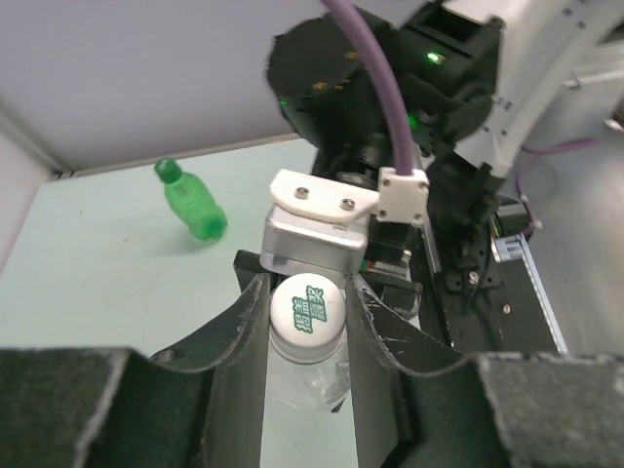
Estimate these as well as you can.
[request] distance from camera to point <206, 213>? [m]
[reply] Maybe 0.575 metres.
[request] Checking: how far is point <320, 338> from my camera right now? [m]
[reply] Estimated at 0.085 metres.
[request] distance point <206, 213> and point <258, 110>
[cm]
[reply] ~27.0 centimetres
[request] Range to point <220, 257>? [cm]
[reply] Roughly 60.2 centimetres from the viewpoint.
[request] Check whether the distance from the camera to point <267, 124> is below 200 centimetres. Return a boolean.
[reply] true
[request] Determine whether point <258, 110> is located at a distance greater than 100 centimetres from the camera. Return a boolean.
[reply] false
